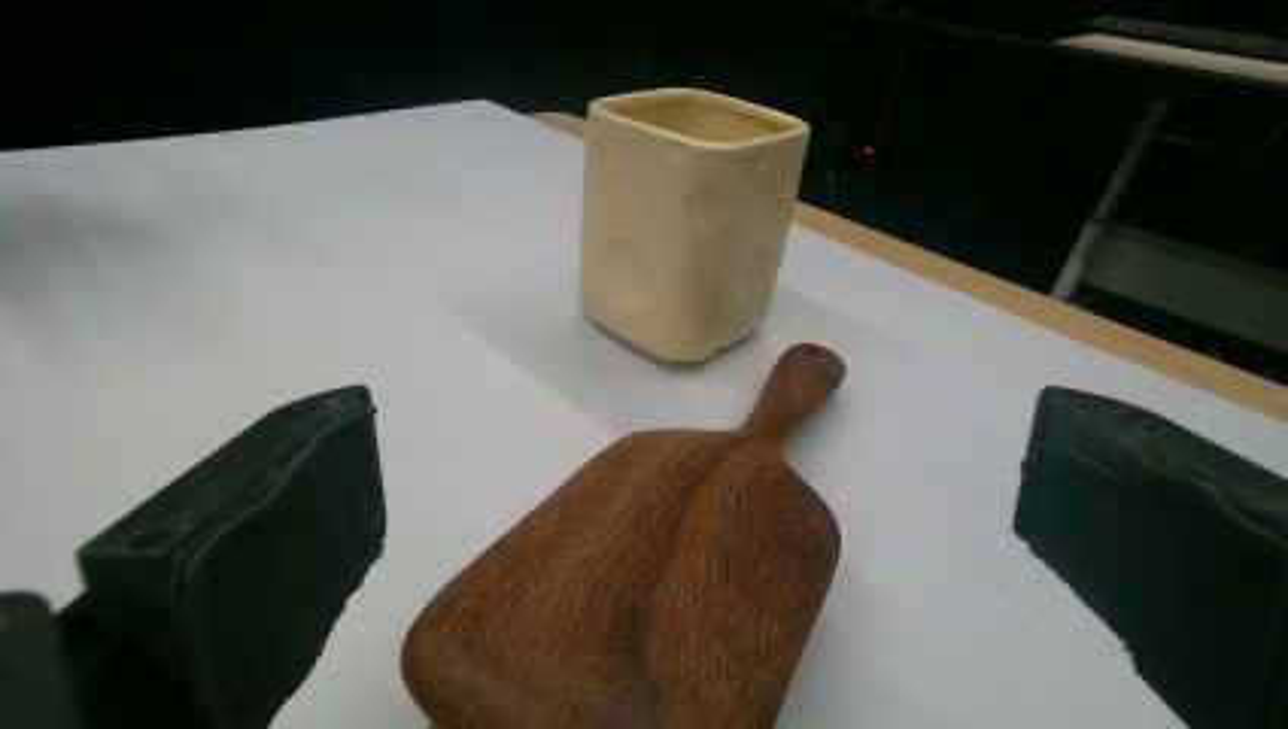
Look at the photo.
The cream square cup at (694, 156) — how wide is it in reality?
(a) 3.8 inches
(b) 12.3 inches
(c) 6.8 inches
a

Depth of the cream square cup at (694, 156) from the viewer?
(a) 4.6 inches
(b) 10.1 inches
b

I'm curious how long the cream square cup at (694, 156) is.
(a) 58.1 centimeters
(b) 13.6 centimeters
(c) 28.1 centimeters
b

